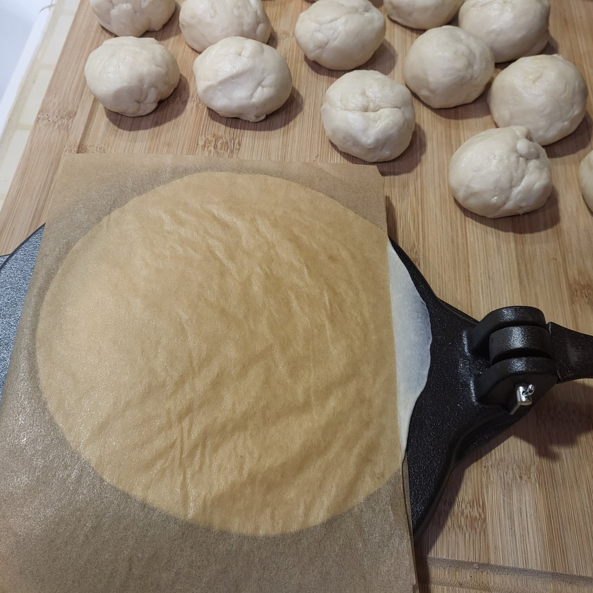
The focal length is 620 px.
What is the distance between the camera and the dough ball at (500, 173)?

From where the picture was taken, the dough ball at (500, 173) is about 32.4 centimeters away.

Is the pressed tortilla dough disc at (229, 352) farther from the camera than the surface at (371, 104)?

no

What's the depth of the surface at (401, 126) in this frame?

The distance between the lens and the surface at (401, 126) is 34.2 centimeters.

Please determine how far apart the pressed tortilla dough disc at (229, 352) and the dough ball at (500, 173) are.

The real-world distance between the pressed tortilla dough disc at (229, 352) and the dough ball at (500, 173) is approximately 17.2 centimeters.

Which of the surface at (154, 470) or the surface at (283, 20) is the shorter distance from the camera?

Of the surface at (154, 470) and the surface at (283, 20), the shallower in depth is the surface at (154, 470).

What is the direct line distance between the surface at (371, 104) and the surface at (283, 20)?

The actual distance between the surface at (371, 104) and the surface at (283, 20) is close to 11.2 centimeters.

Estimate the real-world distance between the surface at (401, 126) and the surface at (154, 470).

The vector from the surface at (401, 126) to the surface at (154, 470) has a length of 22.3 centimeters.

